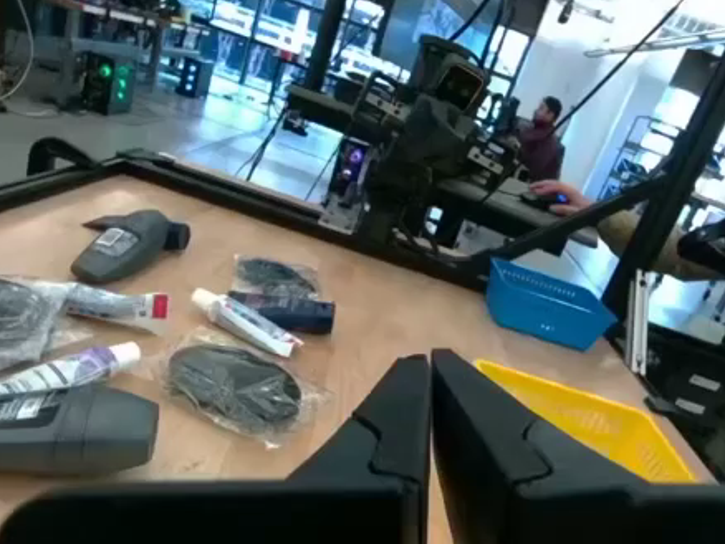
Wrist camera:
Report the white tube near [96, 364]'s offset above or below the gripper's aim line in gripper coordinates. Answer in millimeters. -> down by 117 millimetres
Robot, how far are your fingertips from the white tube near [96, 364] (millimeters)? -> about 304 millimetres
